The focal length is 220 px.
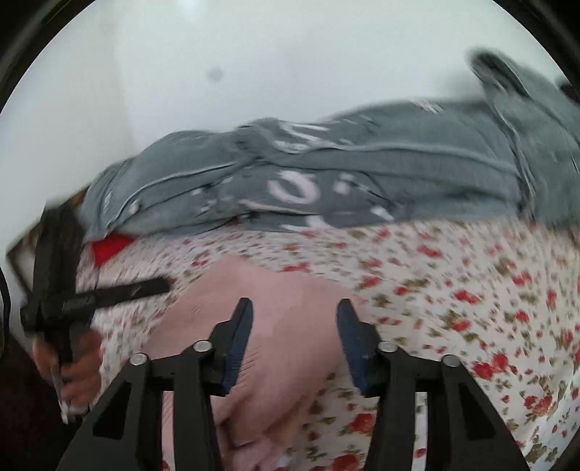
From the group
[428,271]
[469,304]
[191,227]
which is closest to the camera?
[469,304]

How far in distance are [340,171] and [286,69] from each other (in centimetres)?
49.1

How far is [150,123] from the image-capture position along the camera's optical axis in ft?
2.78

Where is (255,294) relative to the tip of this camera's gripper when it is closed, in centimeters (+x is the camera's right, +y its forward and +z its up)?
(-4.5, 11.6, -1.6)

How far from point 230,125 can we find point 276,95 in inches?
8.70

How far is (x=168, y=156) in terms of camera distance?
539 mm

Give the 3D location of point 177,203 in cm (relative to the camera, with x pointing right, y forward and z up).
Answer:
(-31.0, 53.1, 11.6)

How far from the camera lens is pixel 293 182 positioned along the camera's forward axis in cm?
41.5

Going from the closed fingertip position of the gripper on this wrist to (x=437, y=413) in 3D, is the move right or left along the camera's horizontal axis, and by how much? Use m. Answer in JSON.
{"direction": "right", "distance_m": 0.047}

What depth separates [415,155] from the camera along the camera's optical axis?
308 millimetres

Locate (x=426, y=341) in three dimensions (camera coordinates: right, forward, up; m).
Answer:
(0.125, 0.171, -0.088)

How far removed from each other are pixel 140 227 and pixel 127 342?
1.580 ft

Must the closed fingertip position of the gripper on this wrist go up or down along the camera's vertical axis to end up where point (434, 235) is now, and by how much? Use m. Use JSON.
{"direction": "up", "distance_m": 0.055}

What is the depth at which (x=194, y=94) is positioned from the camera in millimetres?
701

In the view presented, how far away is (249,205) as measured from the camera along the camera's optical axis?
0.47 metres

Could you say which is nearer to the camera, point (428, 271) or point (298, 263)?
point (428, 271)

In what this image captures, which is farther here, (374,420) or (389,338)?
(389,338)

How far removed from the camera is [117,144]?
0.86 metres

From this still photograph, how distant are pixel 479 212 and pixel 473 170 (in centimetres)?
7.8

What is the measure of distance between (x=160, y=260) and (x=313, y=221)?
401 mm

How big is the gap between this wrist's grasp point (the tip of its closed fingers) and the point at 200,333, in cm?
13.6

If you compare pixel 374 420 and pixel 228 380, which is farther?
pixel 374 420

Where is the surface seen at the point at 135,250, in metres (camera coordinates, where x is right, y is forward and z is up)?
(-0.572, 0.664, -0.013)

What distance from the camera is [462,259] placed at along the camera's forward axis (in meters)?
0.25

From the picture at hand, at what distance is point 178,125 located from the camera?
808mm

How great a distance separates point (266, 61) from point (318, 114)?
27.1 centimetres

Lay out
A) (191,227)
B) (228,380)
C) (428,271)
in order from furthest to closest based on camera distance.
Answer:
1. (191,227)
2. (428,271)
3. (228,380)
